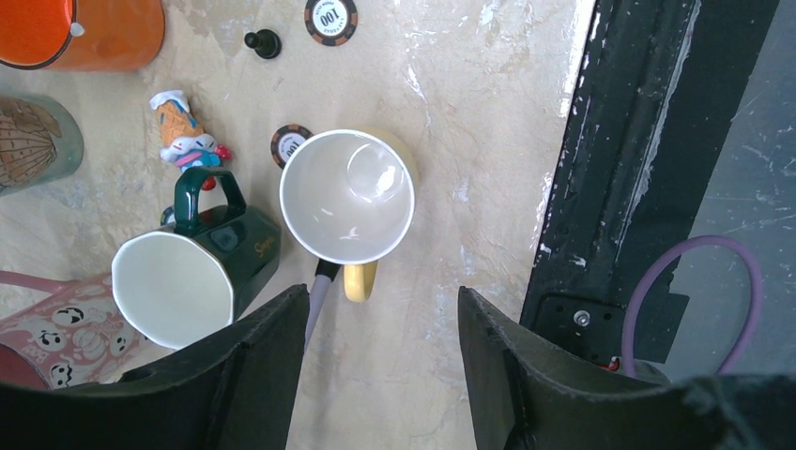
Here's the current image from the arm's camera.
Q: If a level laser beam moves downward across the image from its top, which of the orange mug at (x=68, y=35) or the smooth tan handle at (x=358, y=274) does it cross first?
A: the orange mug
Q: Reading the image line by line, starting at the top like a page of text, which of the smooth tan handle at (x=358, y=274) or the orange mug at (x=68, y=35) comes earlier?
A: the orange mug
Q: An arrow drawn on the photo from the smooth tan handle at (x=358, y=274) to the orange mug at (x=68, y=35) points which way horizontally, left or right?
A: left
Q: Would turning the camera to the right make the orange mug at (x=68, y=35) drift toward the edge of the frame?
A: yes
